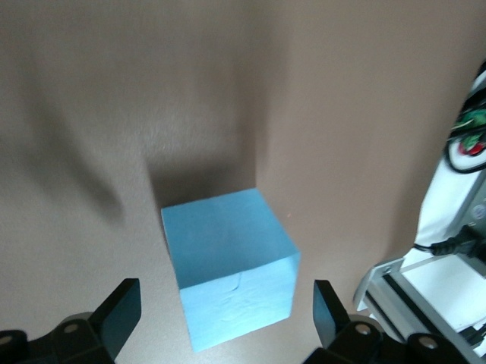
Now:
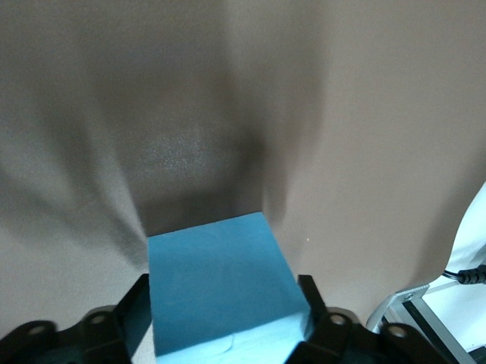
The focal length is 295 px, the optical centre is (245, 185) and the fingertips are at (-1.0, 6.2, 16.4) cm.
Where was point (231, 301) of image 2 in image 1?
[236, 250]
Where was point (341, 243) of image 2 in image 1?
[319, 218]
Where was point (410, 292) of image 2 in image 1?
[388, 265]
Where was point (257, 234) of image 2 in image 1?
[253, 204]
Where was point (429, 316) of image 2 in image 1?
[409, 290]
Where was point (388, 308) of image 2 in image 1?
[370, 281]
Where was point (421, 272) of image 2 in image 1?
[394, 245]
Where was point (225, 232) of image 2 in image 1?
[226, 203]
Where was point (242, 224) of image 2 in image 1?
[240, 197]
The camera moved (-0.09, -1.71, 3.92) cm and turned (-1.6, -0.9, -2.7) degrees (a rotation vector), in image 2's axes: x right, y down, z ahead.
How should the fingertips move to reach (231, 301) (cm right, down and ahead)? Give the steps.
In image 1: (236, 250)
Lens distortion: small
Without the rotation = (236, 250) rotated by (1.6, 0.9, 2.7) degrees = (238, 241)
Parallax in y = 241 − 301 = -60 px
Pixels from centre = 241 − 185 = 56 px
Depth = (focal length × move down − pixels from centre × move ahead) / parallax = (295 × (-1.71) − 56 × 3.92) / (-60) = (-504.45 − 219.52) / (-60) = -723.97 / (-60) = 12.1 cm
Right of the camera = (x − centre x) × depth / focal length = (231 − 245) × 12.1 / 295 = -0.6 cm
Down from the camera = (y − centre y) × depth / focal length = (301 − 185) × 12.1 / 295 = 4.8 cm
From the fingertips = (right, down, depth) − fingertips = (-0.6, 4.8, 12.1) − (-1.0, 6.2, 16.4) = (0.4, -1.4, -4.3) cm
If I closed now, would that point be between the fingertips? no
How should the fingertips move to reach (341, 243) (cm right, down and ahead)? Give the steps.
In image 1: (319, 218)
Lens distortion: small
Without the rotation = (319, 218) rotated by (1.6, 0.9, 2.7) degrees = (322, 213)
Parallax in y = 213 − 243 = -30 px
Pixels from centre = 213 − 185 = 28 px
Depth = (focal length × move down − pixels from centre × move ahead) / parallax = (295 × (-1.71) − 28 × 3.92) / (-30) = (-504.45 − 109.76) / (-30) = -614.21 / (-30) = 20.5 cm
Right of the camera = (x − centre x) × depth / focal length = (341 − 245) × 20.5 / 295 = 6.7 cm
Down from the camera = (y − centre y) × depth / focal length = (243 − 185) × 20.5 / 295 = 4.0 cm
From the fingertips = (right, down, depth) − fingertips = (6.7, 4.0, 20.5) − (-1.0, 6.2, 16.4) = (7.7, -2.2, 4.1) cm
If I closed now, would that point be between the fingertips? no
